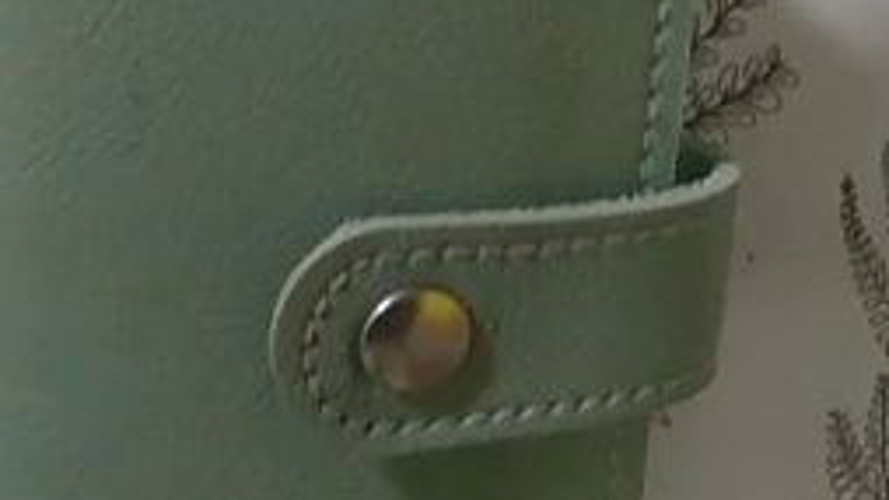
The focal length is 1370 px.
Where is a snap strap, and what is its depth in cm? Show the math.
Position in the image: (442, 330)
Edges: (273, 367), (725, 272)
Apparent size = √((725 - 273)² + (367 - 272)²) = 462 px
Actual size ≈ 4.1 cm
Depth = focal length × actual size / apparent size = 1370 × 4.1 / 462 = 12.2 cm
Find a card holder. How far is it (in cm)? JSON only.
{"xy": [278, 236], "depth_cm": 11.2}
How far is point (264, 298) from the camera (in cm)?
11.4
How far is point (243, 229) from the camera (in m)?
0.11
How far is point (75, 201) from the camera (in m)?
0.11
